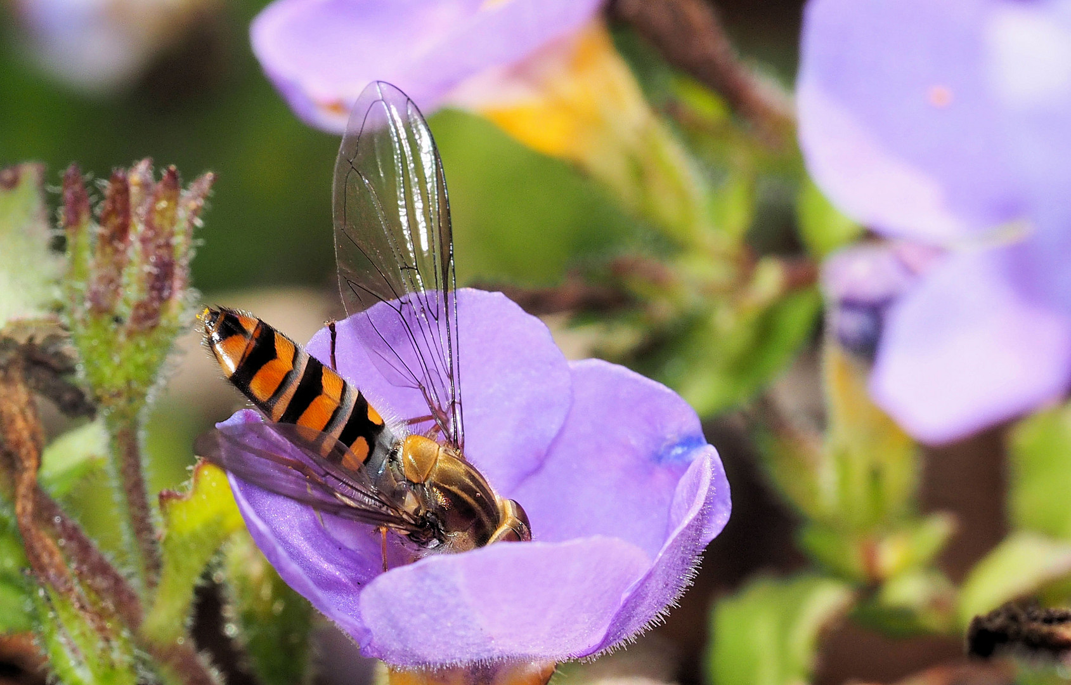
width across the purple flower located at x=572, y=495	0.5in
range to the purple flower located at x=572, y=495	2.0in
